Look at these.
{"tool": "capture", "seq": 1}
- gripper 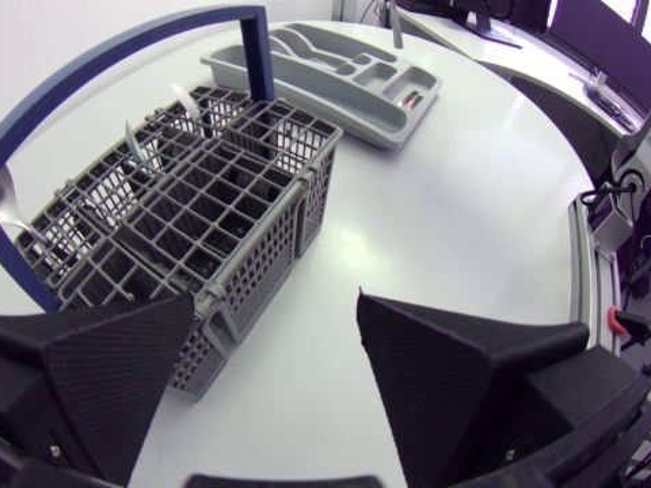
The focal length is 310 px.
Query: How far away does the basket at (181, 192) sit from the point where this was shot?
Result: 17.3 cm
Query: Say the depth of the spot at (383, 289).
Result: 28.5 cm
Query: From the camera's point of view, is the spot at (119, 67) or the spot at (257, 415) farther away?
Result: The spot at (119, 67)
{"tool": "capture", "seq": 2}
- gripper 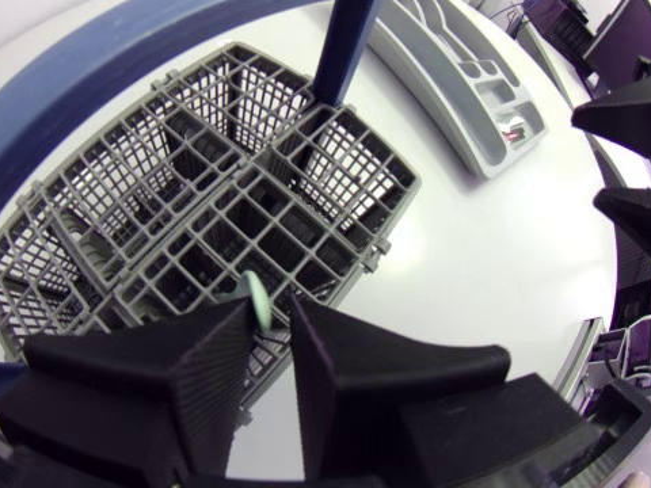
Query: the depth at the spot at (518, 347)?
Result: 30.7 cm
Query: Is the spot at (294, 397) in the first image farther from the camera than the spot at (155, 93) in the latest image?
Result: Yep
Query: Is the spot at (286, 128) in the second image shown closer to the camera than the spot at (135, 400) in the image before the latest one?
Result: Nope
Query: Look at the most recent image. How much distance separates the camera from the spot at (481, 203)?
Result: 34.3 cm
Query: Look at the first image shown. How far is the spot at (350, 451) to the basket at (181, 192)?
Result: 22.8 cm
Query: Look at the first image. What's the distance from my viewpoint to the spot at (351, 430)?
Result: 21.2 cm
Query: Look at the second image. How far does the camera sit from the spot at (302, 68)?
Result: 32.4 cm
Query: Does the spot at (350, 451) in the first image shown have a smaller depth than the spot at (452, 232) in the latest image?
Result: Yep
